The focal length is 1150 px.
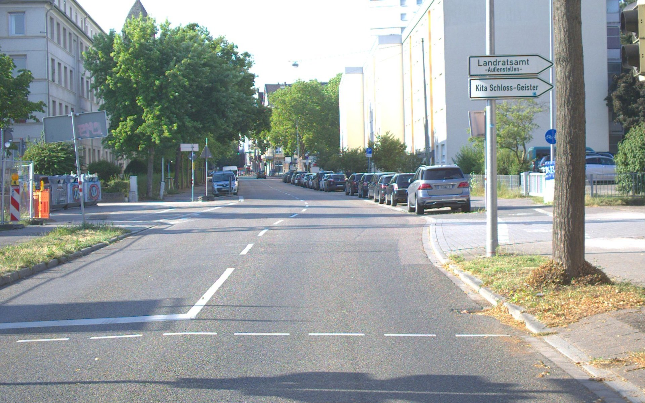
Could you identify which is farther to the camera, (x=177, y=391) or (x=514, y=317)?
(x=514, y=317)

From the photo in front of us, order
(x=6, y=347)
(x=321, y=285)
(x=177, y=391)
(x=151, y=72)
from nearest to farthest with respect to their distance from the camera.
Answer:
(x=177, y=391)
(x=6, y=347)
(x=321, y=285)
(x=151, y=72)

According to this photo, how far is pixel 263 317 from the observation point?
12.3m

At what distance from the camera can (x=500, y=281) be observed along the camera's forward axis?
1483 cm

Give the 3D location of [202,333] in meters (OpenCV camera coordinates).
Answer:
(-1.12, 1.29, 10.99)

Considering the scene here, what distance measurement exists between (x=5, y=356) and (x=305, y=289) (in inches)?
216

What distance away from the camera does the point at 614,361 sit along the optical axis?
9.30 m

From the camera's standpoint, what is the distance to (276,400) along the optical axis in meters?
7.93

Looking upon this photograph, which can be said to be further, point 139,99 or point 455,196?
point 139,99

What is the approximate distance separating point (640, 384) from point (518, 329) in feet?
10.3

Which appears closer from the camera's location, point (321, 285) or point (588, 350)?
point (588, 350)

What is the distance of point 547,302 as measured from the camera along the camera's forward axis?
12344mm

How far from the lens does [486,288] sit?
15001 mm

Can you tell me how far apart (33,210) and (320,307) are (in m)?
22.4

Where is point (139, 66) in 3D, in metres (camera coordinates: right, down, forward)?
(-10.67, -7.69, 67.98)

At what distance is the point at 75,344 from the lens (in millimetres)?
10662

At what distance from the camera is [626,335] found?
1022 centimetres

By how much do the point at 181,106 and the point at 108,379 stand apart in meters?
59.5

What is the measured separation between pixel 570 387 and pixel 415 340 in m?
2.50

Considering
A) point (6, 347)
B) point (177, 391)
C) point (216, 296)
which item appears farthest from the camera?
point (216, 296)

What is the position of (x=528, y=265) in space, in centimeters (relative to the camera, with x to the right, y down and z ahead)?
(299, 97, 1653)

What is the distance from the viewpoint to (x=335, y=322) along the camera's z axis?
1187 cm

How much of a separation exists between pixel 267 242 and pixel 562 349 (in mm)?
13750
